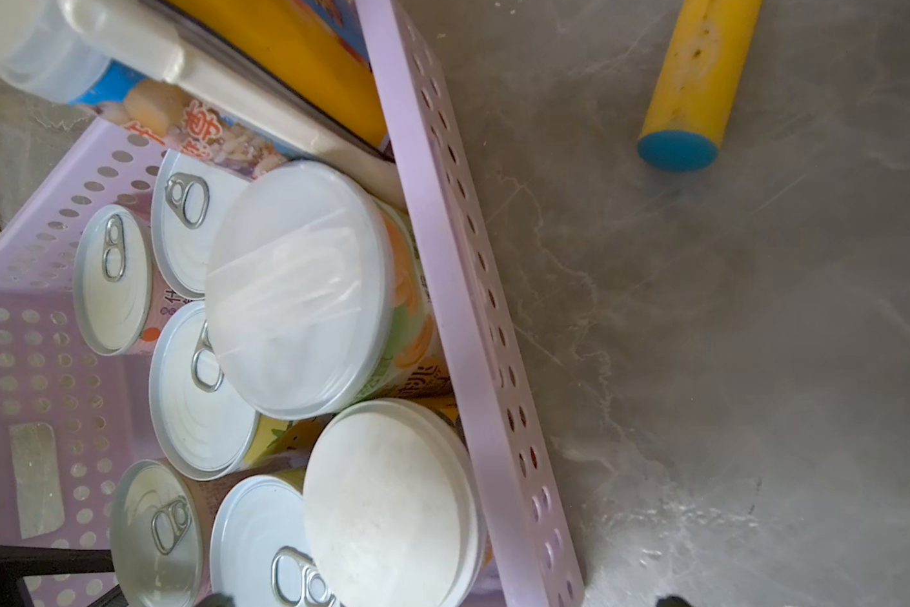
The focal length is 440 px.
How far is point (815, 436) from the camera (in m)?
0.145
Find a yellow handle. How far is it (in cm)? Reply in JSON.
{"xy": [694, 68], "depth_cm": 14.4}
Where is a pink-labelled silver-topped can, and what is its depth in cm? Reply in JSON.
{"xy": [158, 544], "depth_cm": 22.3}
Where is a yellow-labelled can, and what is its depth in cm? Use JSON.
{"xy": [272, 585], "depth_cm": 17.7}
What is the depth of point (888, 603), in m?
0.137
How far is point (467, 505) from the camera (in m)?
0.125
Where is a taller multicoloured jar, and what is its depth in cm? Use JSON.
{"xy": [177, 123], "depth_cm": 12.0}
